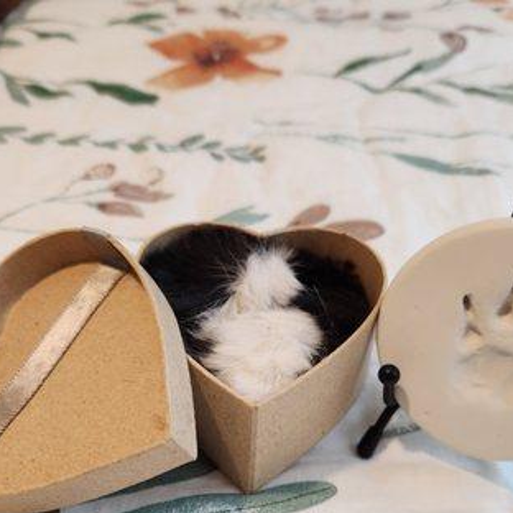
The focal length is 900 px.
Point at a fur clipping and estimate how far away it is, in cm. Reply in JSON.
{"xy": [255, 305], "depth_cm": 29.8}
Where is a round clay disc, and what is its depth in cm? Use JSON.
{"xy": [512, 337], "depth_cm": 26.8}
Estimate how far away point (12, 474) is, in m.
0.266
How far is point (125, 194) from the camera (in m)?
0.411
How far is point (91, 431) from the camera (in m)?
0.264
